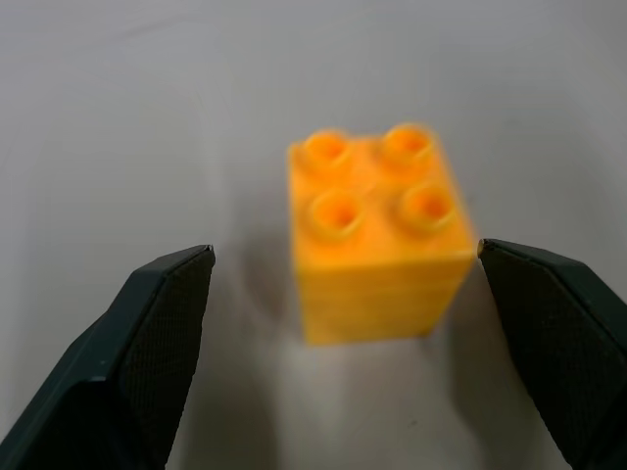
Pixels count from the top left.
* **distance from camera to the surface at (548,363):** 71 mm
* **the surface at (369,343)–the surface at (224,308) distance:** 38 mm
* **Euclidean the surface at (319,336)–the surface at (412,224):** 36 mm
